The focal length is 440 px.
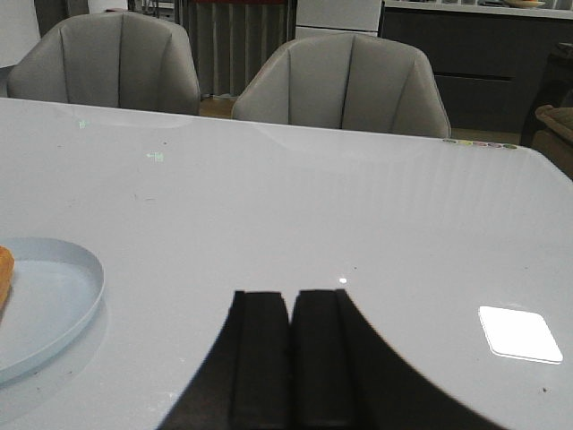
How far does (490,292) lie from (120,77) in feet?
3.581

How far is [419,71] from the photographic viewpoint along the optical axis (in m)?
0.978

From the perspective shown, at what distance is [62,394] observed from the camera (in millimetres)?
303

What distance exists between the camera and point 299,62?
40.36 inches

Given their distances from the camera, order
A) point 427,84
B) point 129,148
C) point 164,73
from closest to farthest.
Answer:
point 129,148
point 427,84
point 164,73

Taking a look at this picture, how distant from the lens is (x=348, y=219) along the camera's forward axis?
554 millimetres

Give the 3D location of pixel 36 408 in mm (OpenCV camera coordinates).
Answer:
(-163, 134, 292)

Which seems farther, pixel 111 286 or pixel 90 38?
pixel 90 38

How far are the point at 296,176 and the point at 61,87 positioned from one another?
0.819 meters

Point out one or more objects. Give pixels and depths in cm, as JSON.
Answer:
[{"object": "plate", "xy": [63, 296], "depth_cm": 39.2}]

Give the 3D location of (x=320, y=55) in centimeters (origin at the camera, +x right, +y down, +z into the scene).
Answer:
(8.7, -34.5, 102.9)

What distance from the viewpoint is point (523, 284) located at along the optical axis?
1.478 feet

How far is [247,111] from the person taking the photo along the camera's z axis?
988mm

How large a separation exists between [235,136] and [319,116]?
29.6 cm

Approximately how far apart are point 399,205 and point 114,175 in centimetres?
40.2

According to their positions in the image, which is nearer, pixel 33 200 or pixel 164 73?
pixel 33 200

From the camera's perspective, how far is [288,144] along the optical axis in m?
0.796

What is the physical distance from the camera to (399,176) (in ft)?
2.272
